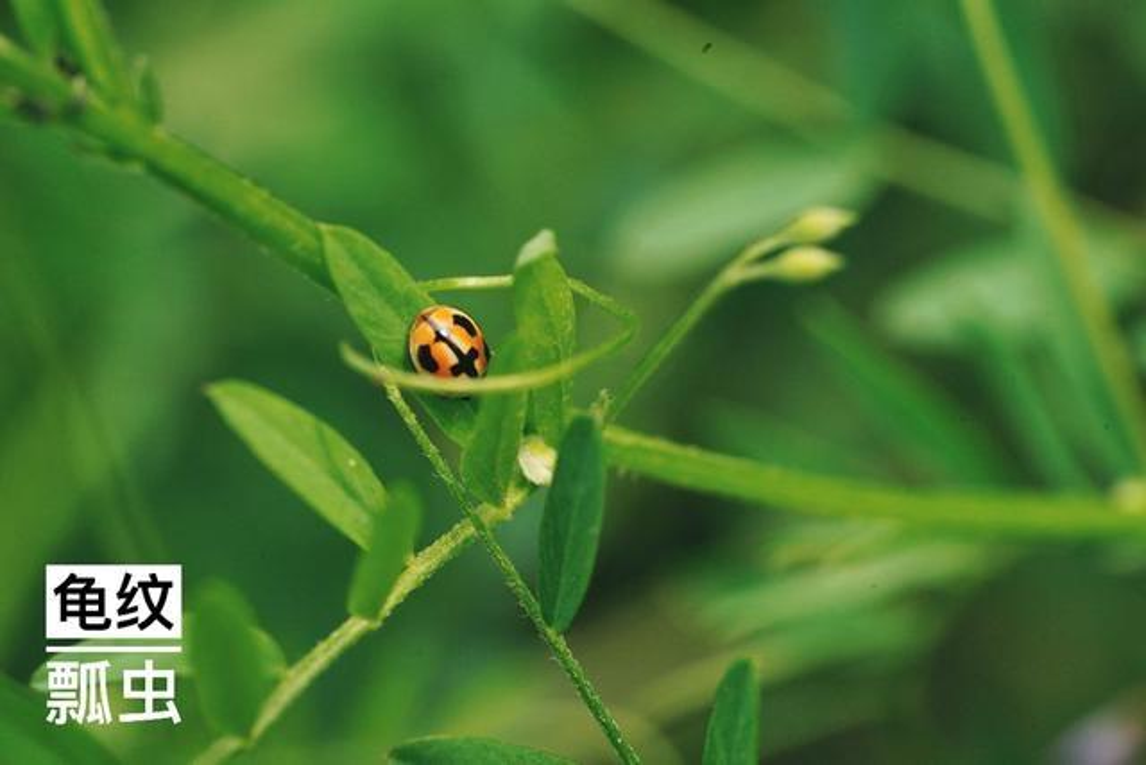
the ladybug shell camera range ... 4 in.
